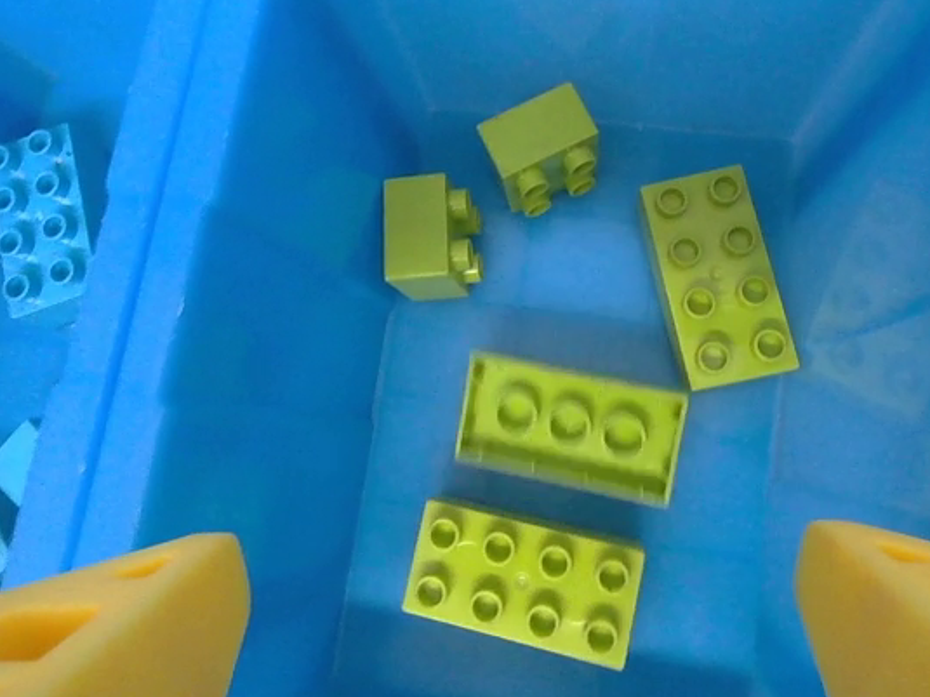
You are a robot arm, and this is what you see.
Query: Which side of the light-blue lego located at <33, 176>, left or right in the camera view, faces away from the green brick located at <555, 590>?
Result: left
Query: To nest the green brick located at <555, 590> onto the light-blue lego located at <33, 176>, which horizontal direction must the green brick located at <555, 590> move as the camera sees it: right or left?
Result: left
